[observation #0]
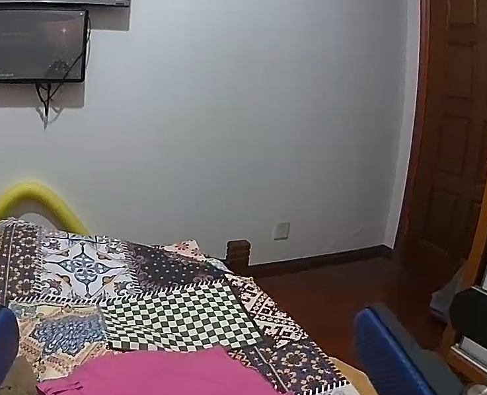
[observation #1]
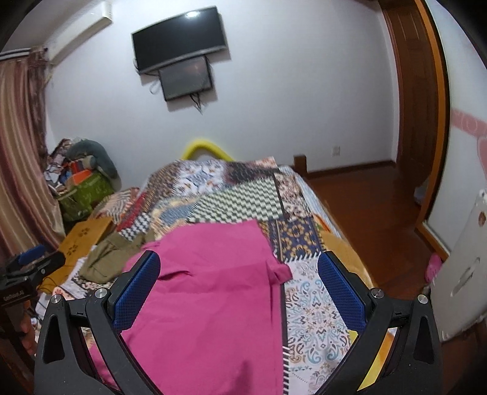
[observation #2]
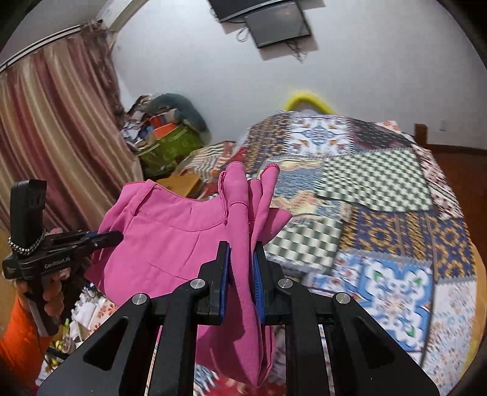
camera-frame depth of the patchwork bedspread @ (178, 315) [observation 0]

2.4 ft.

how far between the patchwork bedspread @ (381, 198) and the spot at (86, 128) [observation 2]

6.5 ft.

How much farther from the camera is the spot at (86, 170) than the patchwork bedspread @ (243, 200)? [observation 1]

2.3 ft.

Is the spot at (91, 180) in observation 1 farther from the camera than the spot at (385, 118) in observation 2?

Yes.

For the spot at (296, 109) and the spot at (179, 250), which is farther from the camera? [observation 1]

The spot at (296, 109).

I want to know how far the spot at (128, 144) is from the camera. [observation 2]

5.0 ft.

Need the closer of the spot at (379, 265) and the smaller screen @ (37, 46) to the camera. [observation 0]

The smaller screen @ (37, 46).

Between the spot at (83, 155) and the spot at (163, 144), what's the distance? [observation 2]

2.5 ft.

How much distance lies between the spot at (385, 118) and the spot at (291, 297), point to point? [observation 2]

5.1 ft.

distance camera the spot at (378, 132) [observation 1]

4.8 ft.

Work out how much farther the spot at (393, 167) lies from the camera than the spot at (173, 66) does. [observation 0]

2.7 ft.

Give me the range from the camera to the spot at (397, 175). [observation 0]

8.0 ft.

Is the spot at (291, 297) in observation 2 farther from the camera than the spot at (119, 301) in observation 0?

No.

